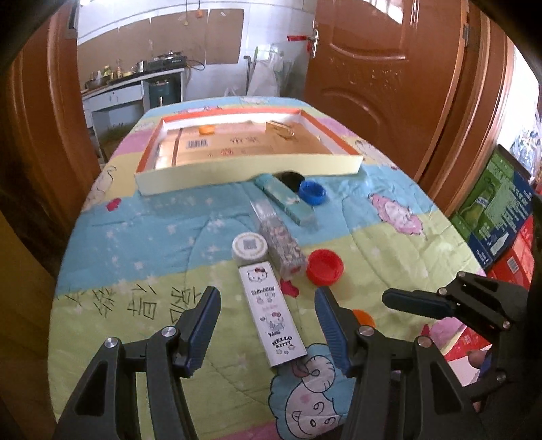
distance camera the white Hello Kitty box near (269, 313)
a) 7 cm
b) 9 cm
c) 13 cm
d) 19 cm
c)

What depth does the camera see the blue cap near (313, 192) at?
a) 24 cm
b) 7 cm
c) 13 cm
a)

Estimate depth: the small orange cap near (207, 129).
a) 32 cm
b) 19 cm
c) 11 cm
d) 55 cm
a)

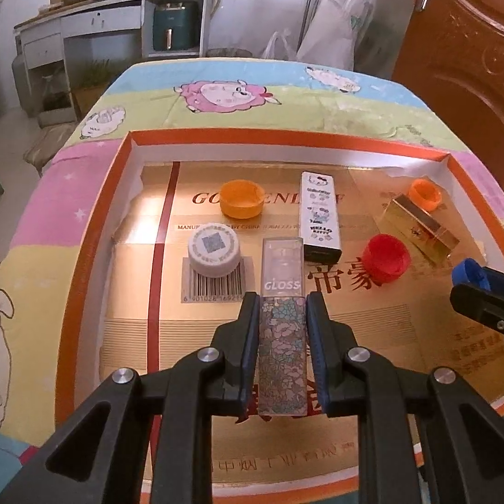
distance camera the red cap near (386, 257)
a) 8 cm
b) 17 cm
b)

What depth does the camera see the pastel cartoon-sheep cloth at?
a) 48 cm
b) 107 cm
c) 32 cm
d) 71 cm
c)

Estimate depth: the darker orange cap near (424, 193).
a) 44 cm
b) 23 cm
b)

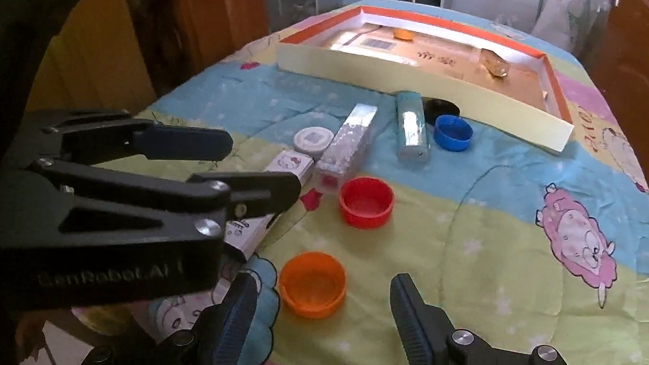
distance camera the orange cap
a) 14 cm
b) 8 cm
a)

